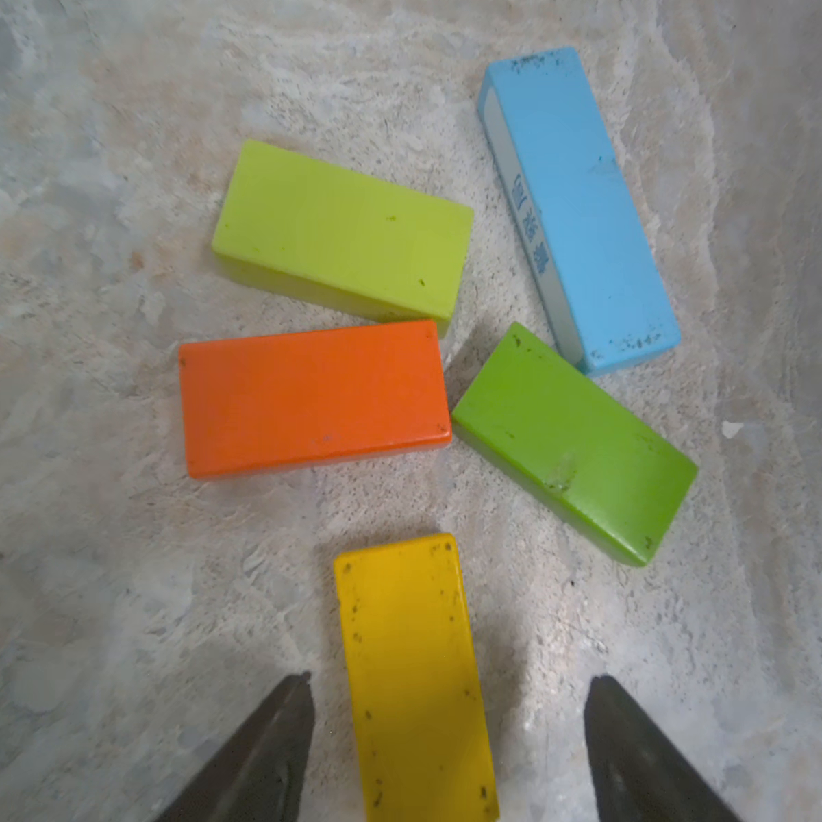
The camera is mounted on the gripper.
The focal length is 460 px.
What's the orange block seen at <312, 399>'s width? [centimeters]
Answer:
around 2.8 cm
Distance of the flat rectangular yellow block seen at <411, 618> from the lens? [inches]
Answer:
around 3.9 in
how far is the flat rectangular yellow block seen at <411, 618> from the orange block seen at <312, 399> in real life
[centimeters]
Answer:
around 5.0 cm
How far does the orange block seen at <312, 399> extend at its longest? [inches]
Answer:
around 2.2 in
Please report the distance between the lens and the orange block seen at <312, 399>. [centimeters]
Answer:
around 10.2 cm
